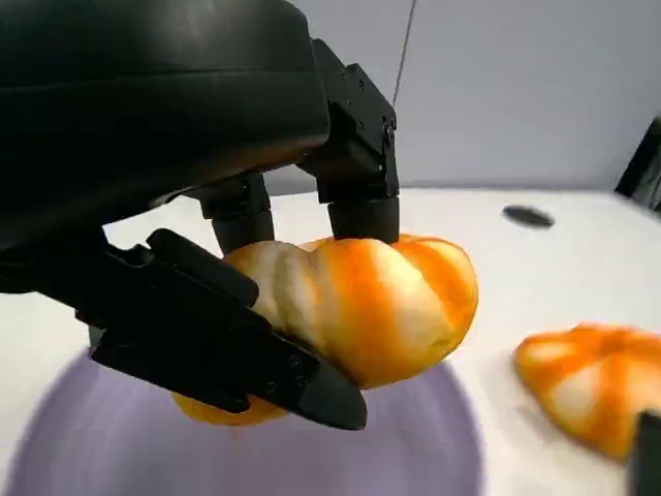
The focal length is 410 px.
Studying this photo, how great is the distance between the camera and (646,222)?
1.395ft

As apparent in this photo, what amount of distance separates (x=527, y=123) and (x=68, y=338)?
0.449 metres

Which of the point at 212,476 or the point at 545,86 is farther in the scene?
the point at 545,86

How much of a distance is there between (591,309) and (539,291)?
0.119 ft

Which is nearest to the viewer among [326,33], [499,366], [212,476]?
[212,476]

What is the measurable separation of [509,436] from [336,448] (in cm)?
8.9

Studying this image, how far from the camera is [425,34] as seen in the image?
1.211 feet

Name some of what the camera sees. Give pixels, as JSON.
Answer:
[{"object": "purple plate", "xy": [455, 435]}, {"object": "bread", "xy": [362, 301]}]

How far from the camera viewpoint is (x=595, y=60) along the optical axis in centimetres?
39.7

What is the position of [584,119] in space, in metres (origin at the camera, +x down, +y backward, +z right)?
(-0.141, -0.432, 0.266)

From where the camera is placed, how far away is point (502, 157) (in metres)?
0.449

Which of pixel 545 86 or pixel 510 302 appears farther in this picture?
pixel 545 86

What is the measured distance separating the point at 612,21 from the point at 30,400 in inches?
21.12

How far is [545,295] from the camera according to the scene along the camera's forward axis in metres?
0.307

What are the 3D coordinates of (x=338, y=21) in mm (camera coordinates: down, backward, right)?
(-202, -356, 2)

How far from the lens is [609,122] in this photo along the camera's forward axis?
43.7 centimetres

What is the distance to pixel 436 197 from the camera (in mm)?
437

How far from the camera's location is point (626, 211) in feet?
1.464
